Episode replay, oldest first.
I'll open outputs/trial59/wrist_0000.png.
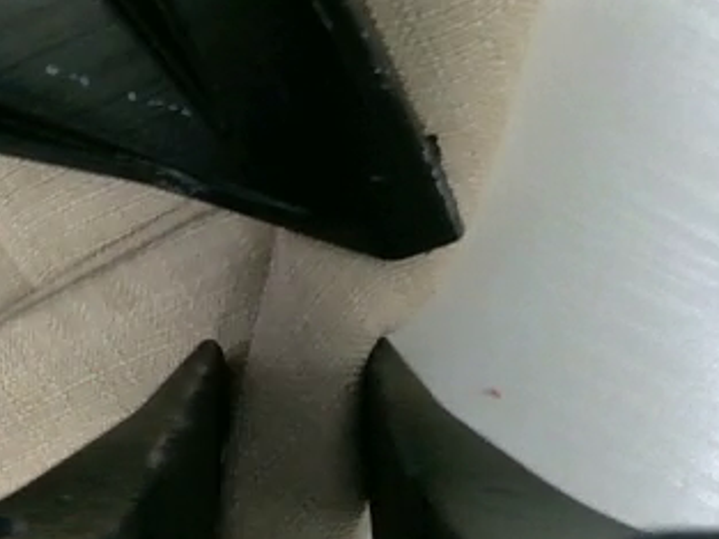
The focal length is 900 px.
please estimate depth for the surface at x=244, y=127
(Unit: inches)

4.3

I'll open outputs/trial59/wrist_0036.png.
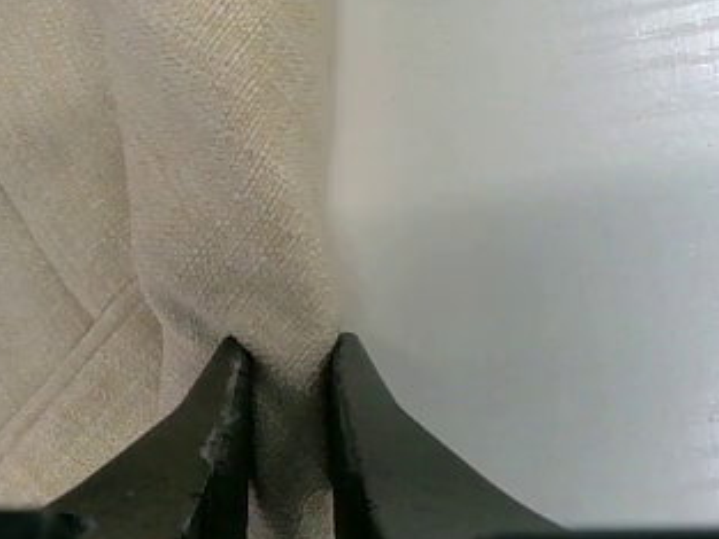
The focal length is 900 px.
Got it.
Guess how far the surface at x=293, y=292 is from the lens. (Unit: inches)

5.8

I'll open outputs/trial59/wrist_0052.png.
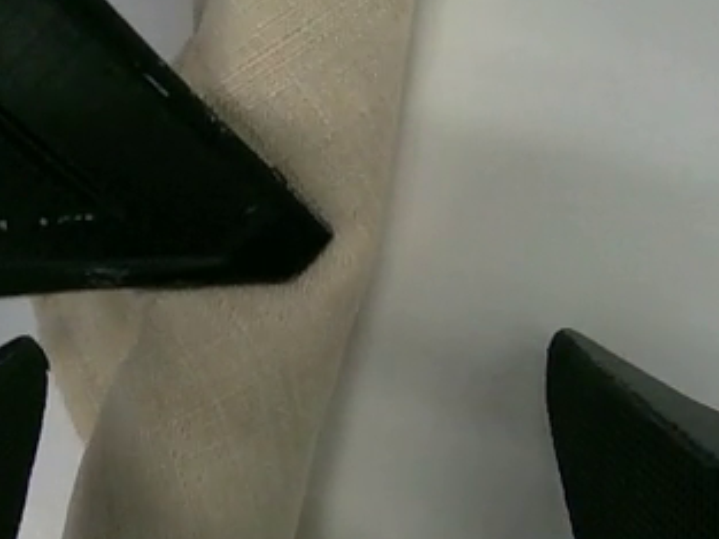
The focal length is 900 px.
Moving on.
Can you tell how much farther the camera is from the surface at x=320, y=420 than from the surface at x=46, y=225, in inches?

1.5

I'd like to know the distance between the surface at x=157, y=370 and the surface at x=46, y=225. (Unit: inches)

1.5

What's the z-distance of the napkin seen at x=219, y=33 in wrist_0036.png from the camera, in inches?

5.2

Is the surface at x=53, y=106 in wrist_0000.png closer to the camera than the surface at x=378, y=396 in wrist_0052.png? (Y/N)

Y

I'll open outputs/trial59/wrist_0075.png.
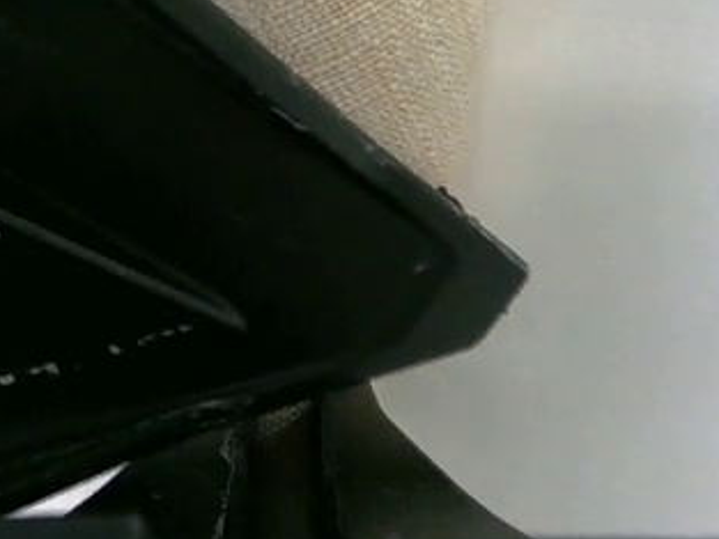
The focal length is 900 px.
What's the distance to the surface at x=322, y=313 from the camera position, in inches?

3.7

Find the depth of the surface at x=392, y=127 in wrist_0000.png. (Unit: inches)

4.4

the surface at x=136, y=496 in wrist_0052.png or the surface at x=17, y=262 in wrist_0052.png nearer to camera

surface at x=17, y=262 in wrist_0052.png

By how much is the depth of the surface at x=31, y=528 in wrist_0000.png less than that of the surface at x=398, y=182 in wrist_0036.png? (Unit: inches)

3.0

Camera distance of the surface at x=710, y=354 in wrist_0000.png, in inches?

5.4

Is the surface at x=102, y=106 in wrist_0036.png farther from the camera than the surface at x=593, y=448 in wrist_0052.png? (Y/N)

Y

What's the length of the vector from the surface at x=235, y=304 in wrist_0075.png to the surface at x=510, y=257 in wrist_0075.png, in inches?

1.3

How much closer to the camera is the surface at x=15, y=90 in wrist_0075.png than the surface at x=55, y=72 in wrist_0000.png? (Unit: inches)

1.2

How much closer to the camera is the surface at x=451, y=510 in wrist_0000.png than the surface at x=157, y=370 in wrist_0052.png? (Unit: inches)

3.0

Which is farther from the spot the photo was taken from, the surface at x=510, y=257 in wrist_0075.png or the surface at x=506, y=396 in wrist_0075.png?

surface at x=506, y=396 in wrist_0075.png

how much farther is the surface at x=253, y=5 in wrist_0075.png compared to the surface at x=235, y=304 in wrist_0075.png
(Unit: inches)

0.9

